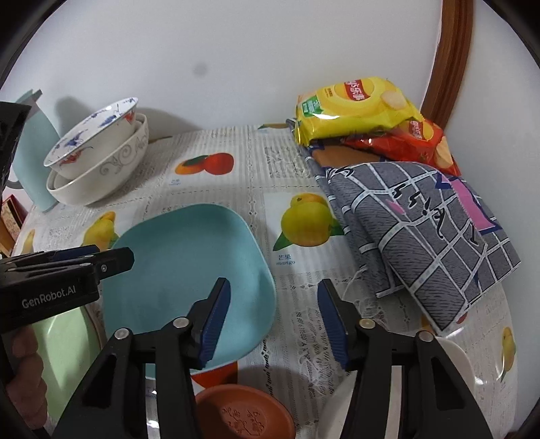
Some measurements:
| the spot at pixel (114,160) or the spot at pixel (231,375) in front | the spot at pixel (231,375) |
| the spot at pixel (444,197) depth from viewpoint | 18.8 cm |
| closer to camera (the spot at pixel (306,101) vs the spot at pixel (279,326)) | the spot at pixel (279,326) |
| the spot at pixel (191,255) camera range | 17.5 cm |
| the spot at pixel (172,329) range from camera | 6.8 cm |
